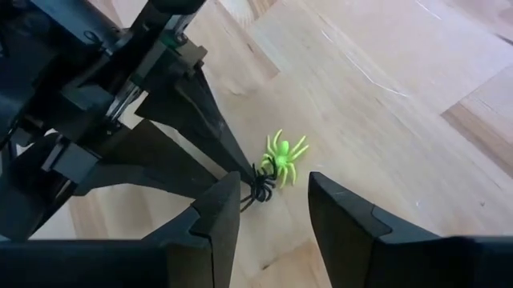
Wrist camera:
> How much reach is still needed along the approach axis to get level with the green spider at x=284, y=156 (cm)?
4.4 cm.
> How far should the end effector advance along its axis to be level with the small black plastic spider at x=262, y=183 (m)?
0.037 m.
